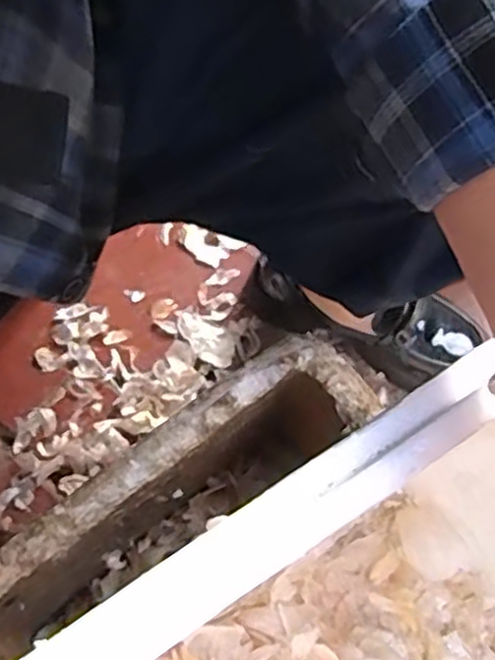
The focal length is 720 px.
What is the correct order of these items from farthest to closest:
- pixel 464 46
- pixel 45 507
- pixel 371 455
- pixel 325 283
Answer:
pixel 45 507
pixel 325 283
pixel 371 455
pixel 464 46

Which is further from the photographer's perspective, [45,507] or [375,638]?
[45,507]

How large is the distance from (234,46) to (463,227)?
16.6 centimetres

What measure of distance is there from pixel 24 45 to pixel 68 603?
1.449ft

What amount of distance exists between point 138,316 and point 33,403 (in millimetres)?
131

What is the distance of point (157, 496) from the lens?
47.0 centimetres

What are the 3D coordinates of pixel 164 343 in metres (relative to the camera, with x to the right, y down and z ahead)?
(-0.081, 0.014, 0.709)

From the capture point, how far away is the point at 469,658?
1.190 feet

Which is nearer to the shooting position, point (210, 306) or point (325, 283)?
point (325, 283)

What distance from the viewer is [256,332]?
71.6 cm

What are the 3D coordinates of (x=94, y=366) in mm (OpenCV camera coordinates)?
(-148, 36, 701)

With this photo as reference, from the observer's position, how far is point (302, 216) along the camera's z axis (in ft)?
1.478

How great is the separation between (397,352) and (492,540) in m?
0.323

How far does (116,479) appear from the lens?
0.416 meters

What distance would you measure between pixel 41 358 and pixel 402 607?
45.5 centimetres

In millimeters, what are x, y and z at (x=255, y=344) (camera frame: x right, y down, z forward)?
(8, 15, 712)

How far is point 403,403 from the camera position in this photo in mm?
264

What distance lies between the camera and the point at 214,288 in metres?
0.729

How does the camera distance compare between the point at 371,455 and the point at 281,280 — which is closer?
the point at 371,455

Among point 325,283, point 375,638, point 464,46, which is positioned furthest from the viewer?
point 325,283

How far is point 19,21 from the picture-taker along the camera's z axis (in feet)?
0.877

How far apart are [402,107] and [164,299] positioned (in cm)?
51.8

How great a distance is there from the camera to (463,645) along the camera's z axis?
36.5cm
